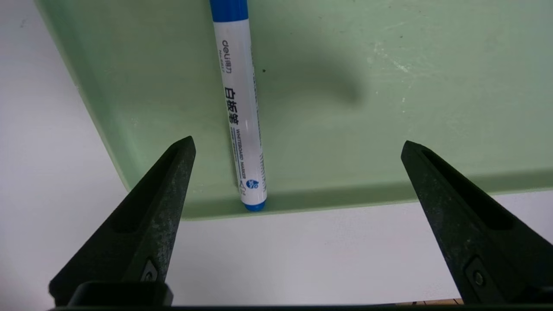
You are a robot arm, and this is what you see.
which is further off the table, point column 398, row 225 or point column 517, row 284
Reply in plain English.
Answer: Of point column 398, row 225 and point column 517, row 284, point column 517, row 284 is higher.
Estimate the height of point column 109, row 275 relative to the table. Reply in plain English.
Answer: Measured up from the table, point column 109, row 275 is at 104 mm.
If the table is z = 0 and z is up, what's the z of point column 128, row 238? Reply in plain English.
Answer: Relative to the table, the height of point column 128, row 238 is 94 mm.
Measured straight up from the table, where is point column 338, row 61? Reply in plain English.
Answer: Relative to the table, the height of point column 338, row 61 is 0 mm.
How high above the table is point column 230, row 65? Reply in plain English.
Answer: Relative to the table, the height of point column 230, row 65 is 17 mm.
